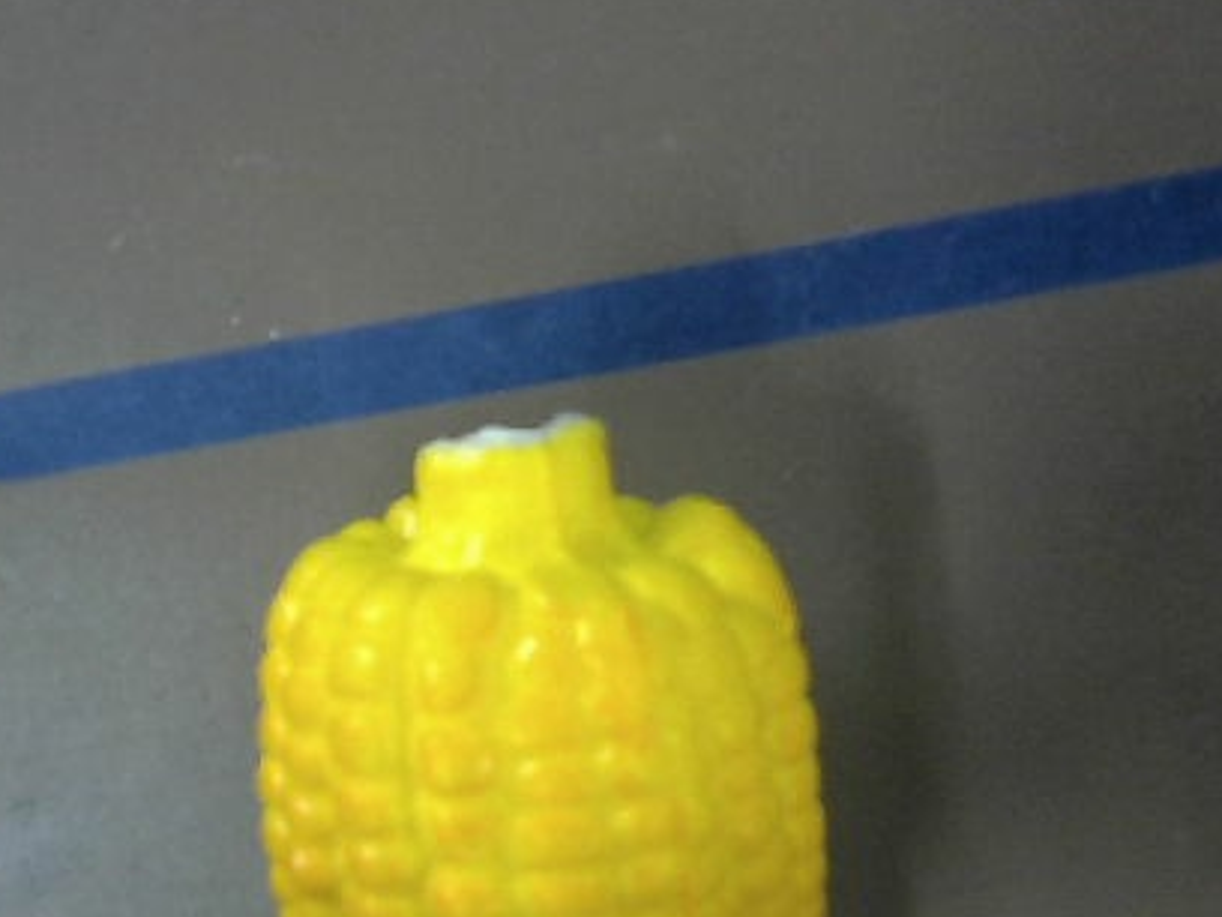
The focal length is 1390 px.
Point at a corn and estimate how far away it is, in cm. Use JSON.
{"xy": [540, 729], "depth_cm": 10.5}
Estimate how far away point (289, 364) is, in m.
0.156
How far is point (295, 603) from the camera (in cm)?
11.8
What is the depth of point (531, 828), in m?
0.106
